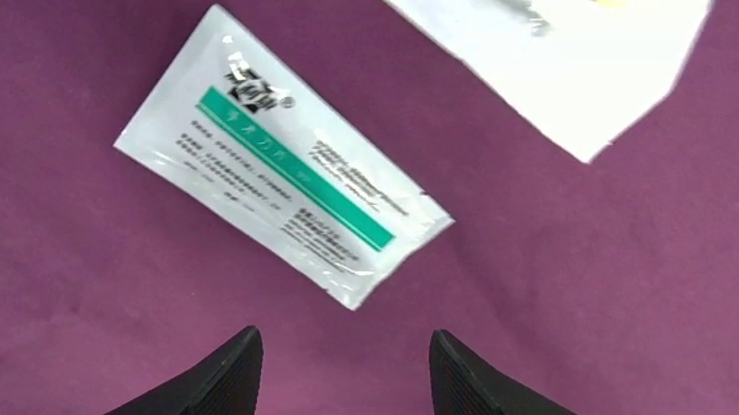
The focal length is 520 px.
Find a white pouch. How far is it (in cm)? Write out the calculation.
Position in the image: (231, 127)
Opposite edges: (164, 74), (413, 251)
Size in pixels = √((413 − 164)² + (251 − 74)²) = 305 px
True size ≈ 9.3 cm
Depth = focal length × true size ÷ size in pixels = 520 × 9.3 ÷ 305 = 15.9 cm
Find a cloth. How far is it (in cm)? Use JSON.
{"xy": [77, 282], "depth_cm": 17.6}
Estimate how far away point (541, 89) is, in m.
0.15
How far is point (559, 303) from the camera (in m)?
0.19
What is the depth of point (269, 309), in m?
0.19
